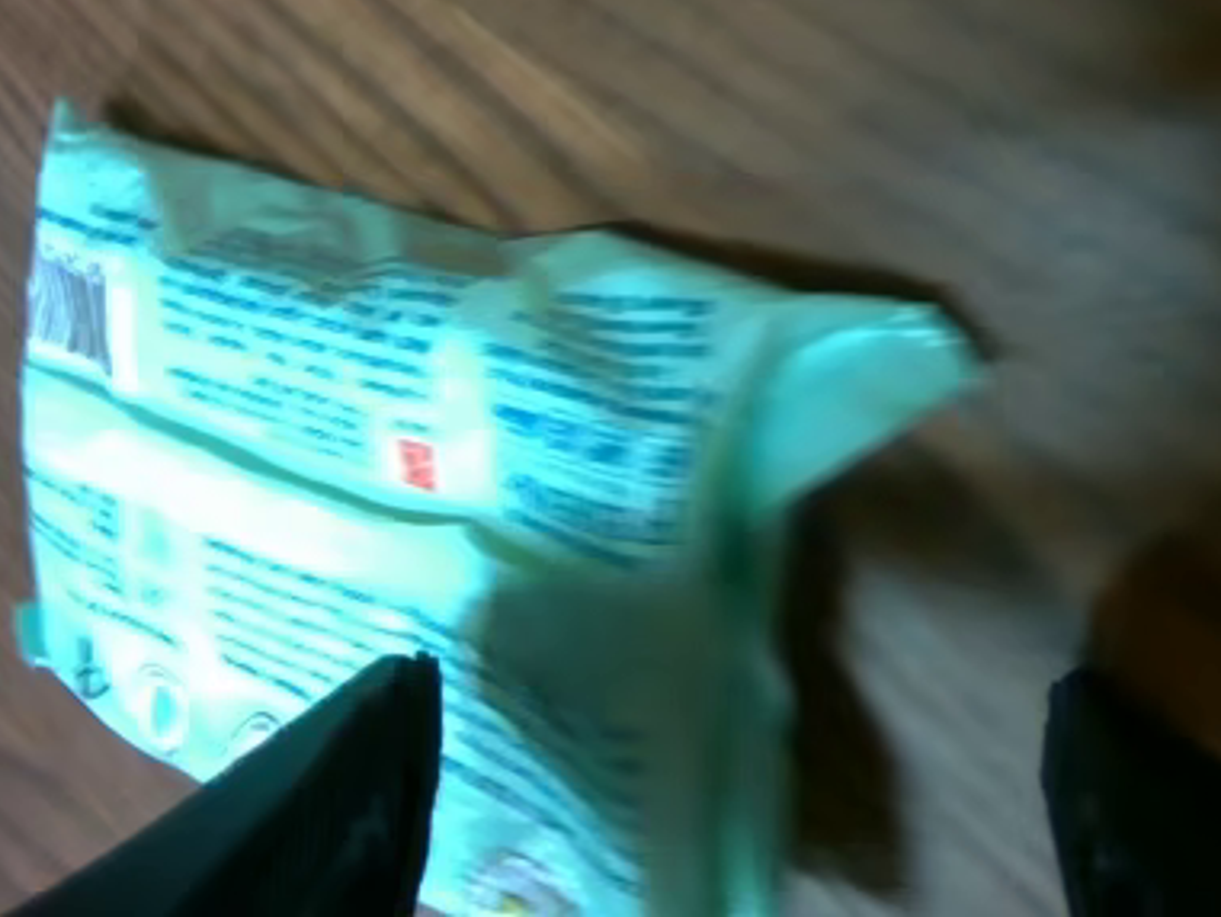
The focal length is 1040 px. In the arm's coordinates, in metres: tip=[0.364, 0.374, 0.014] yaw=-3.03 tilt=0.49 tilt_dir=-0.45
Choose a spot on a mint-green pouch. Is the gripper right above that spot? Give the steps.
Mint-green pouch: at (408, 434)
Going straight down, the gripper lands at: (775, 676)
Offset right in the picture ≈ -0.036 m
Offset up in the picture ≈ 0.023 m
Picture right, in the arm's axes = (cos(yaw), sin(yaw)) = (cos(-3.03), sin(-3.03)) = (-0.994, -0.111)
Picture up, in the arm's axes = (-sin(yaw), cos(yaw)) = (0.111, -0.994)
Move = offset right × picture right + offset up × picture up = -0.036 × (-0.994, -0.111) + 0.023 × (0.111, -0.994) = (0.038, -0.019) m
Goal = tip + move = (0.364, 0.374) + (0.038, -0.019) = (0.402, 0.355) m
Length of the move = √(0.038² + (-0.019)²) = 0.042 m
Lined up (within 0.02 m)? 0.042 ≥ 0.02, so no
